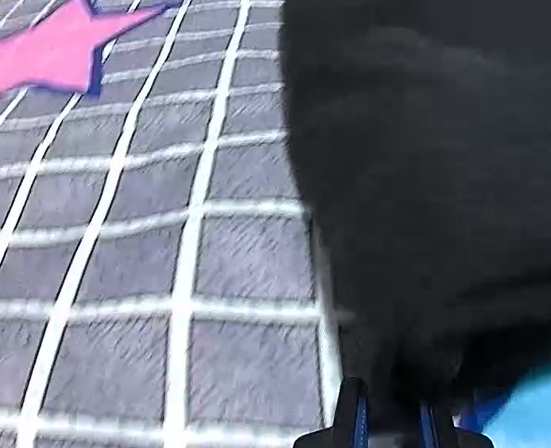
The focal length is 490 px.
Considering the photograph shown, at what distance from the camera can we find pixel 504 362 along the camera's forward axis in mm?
122

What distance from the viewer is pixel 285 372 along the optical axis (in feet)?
0.41

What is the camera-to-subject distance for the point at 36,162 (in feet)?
0.68

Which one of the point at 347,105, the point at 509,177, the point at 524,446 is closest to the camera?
the point at 524,446

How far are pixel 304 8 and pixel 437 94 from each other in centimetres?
9.9

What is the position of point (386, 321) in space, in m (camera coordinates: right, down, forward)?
(0.026, 0.023, 0.110)

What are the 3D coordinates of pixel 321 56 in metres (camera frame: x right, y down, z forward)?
(0.017, -0.070, 0.197)

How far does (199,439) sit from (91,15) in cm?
32.2

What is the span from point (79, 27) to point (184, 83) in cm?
14.2

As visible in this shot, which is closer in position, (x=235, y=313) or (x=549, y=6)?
(x=235, y=313)

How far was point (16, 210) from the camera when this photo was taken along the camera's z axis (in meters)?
0.19

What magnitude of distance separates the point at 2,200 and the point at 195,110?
9.7cm

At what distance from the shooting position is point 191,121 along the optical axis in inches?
8.49

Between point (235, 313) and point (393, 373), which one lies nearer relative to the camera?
point (393, 373)

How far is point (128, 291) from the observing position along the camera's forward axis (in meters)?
0.15

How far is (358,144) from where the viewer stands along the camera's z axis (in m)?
0.15

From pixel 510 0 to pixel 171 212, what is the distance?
0.20 m

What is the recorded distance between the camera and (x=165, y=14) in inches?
12.19

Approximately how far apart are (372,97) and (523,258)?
0.275 feet

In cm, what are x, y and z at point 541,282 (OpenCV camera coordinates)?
(6.5, 1.4, 10.7)

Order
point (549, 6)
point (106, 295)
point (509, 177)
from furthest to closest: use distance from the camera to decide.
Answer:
point (549, 6) > point (106, 295) > point (509, 177)

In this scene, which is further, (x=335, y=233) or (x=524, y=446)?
(x=335, y=233)

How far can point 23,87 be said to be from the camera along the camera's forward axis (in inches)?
10.33
